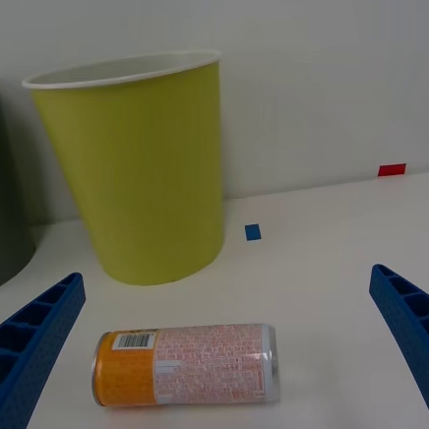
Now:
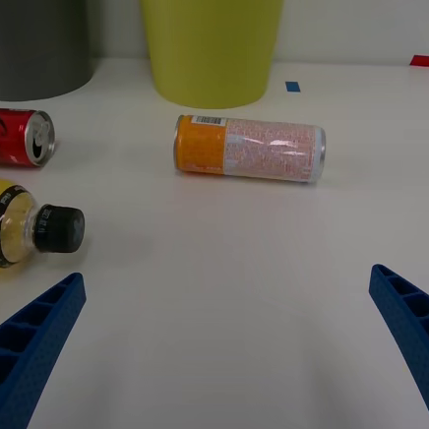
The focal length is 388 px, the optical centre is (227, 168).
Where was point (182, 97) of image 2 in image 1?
[125, 276]
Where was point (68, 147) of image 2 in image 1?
out of view
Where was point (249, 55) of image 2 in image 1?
[190, 222]
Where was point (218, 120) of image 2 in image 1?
[146, 339]
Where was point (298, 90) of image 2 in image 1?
[259, 235]
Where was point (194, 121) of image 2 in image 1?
[115, 346]
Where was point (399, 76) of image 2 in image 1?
[368, 194]
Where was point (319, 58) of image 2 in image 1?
[280, 186]
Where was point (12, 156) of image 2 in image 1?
out of view
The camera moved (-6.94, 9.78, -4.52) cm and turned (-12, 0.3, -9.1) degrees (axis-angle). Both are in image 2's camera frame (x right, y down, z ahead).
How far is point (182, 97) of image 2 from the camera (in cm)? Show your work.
Match in image 1: (125, 276)
Lens distortion: small
Without the rotation = (125, 276) rotated by (12, -0.3, 9.1) degrees = (117, 176)
Shift in y = 176 - 97 = 79 px
Pixels from centre = 176 - 168 = 8 px
Depth = (focal length * move down - pixels from centre * move ahead) / shift = (388 * 9.78 - 8 * (-4.52)) / 79 = (3794.64 - (-36.16)) / 79 = 3830.8 / 79 = 48.5 cm
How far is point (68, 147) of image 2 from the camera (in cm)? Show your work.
Match in image 1: out of view, so can't triangulate
Estimated depth: about 40.2 cm
